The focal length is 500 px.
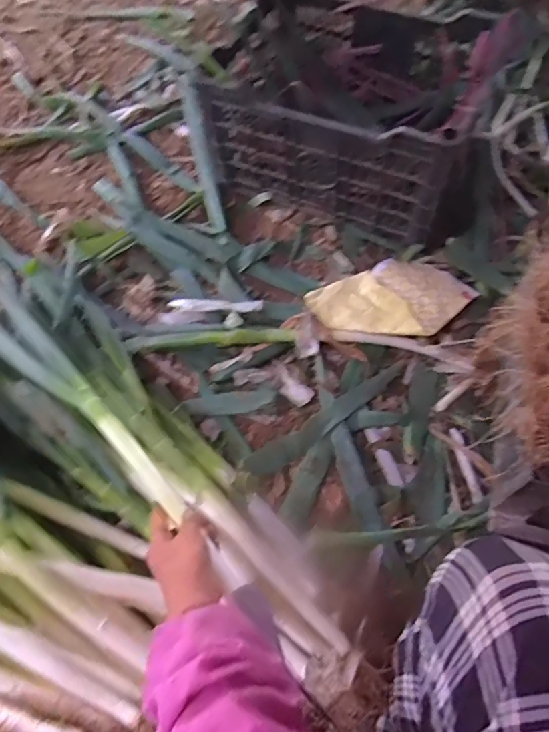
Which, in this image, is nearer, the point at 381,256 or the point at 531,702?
the point at 531,702

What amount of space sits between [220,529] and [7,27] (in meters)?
1.473

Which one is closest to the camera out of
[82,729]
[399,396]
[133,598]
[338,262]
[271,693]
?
[271,693]

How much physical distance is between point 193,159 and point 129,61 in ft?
1.267

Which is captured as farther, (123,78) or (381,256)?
(123,78)

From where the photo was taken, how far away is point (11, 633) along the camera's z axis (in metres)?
0.604

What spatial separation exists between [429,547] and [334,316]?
0.403 meters

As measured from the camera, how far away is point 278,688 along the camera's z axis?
0.406 meters

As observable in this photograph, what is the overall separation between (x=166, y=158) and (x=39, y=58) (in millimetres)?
559

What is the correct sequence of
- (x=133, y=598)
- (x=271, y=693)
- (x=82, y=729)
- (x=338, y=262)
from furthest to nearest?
(x=338, y=262) → (x=133, y=598) → (x=82, y=729) → (x=271, y=693)

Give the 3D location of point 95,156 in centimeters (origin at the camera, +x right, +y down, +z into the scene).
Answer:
(-38.7, -45.5, 107.9)

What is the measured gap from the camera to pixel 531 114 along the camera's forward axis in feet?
3.361

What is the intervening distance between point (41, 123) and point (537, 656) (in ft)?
4.340

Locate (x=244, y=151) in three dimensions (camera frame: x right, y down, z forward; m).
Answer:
(-0.056, -0.406, 0.931)

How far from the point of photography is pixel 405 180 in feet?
2.731

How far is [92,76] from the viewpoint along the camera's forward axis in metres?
1.211

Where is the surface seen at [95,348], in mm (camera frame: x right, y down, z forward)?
(-298, -29, 836)

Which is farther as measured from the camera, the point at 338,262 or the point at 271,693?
the point at 338,262

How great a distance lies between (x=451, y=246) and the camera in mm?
891

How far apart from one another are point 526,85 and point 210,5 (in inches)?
34.03

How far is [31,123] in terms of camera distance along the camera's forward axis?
46.13 inches

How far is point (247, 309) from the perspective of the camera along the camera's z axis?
912 mm

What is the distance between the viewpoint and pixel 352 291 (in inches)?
34.83
